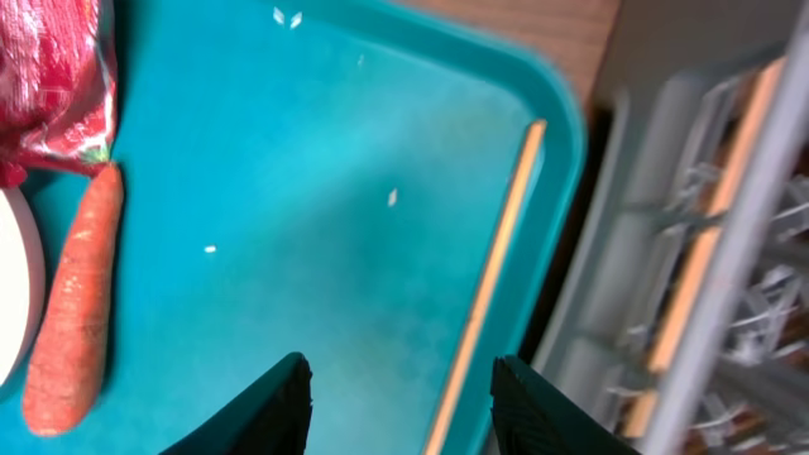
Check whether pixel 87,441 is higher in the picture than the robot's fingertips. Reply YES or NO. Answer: NO
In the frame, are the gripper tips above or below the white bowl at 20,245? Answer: below
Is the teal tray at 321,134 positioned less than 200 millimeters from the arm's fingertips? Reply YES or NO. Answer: YES
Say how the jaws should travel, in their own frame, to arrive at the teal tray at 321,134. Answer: 39 millimeters to the left, 28 millimeters up and 129 millimeters forward
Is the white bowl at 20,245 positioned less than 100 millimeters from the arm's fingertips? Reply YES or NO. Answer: NO
